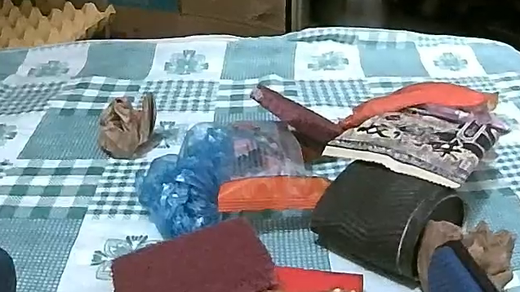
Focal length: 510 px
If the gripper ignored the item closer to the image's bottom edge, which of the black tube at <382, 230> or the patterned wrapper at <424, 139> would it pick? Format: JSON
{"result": "the patterned wrapper"}

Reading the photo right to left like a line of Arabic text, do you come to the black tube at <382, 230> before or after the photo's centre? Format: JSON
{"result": "before"}

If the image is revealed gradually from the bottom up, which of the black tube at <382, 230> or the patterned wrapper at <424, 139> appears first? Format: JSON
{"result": "the black tube"}

